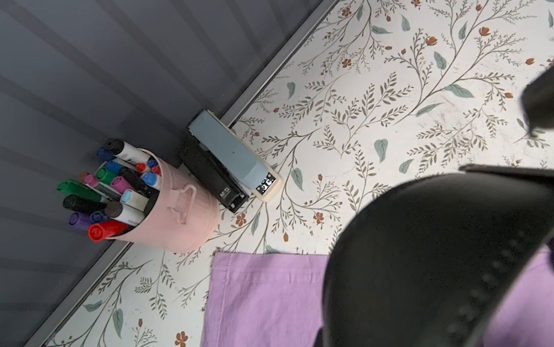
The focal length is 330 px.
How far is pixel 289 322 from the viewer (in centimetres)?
38.8

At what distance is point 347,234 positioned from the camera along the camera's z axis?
8.1cm

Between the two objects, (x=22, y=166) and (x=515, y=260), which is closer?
(x=515, y=260)

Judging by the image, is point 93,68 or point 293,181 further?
point 293,181

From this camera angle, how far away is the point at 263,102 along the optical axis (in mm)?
505

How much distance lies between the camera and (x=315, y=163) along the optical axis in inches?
17.43

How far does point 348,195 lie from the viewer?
412mm

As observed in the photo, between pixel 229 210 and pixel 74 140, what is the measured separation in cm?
18.6

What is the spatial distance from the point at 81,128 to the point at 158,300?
0.703ft

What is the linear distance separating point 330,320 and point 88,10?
1.267 ft

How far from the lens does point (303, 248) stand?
41.2 centimetres

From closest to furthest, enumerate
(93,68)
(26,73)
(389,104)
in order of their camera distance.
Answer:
(26,73), (93,68), (389,104)

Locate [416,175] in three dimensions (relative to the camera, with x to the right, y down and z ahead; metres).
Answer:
(0.176, 0.002, 0.387)

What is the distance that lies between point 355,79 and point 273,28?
0.16 meters

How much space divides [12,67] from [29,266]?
240mm

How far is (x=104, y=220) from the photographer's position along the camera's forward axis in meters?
0.36

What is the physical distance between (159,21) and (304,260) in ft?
1.02

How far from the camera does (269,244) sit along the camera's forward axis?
0.43m

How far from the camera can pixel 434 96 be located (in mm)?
410

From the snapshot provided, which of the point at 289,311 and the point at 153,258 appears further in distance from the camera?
the point at 153,258

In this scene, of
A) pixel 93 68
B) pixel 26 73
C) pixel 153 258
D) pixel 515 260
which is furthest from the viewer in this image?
pixel 153 258

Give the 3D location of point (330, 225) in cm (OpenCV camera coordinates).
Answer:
(7.0, 6.1, 40.8)

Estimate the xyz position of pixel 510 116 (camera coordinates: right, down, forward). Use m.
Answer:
(0.297, -0.068, 0.365)
